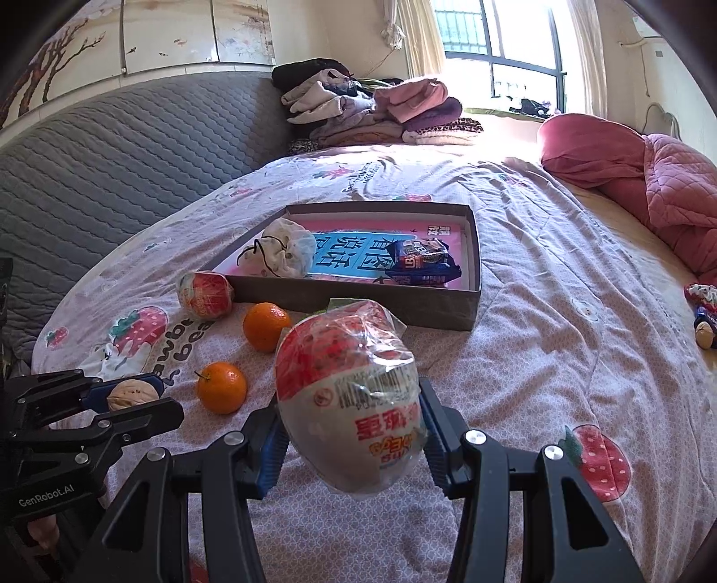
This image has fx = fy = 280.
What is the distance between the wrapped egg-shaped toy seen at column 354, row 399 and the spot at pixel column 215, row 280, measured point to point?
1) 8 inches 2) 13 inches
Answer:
1
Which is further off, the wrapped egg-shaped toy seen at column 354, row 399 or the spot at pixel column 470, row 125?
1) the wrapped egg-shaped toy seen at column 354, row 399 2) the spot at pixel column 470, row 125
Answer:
2
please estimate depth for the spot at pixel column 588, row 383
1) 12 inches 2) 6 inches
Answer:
2
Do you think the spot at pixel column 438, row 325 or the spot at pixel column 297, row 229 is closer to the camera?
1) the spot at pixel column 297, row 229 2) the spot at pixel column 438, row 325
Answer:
2
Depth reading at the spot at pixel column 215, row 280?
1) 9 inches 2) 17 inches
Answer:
1
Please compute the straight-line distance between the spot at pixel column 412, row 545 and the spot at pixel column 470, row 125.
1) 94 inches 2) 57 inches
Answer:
2
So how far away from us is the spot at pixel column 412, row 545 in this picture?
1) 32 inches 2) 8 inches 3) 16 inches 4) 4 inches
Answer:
4
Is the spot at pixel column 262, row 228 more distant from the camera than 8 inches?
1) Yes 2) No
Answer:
1
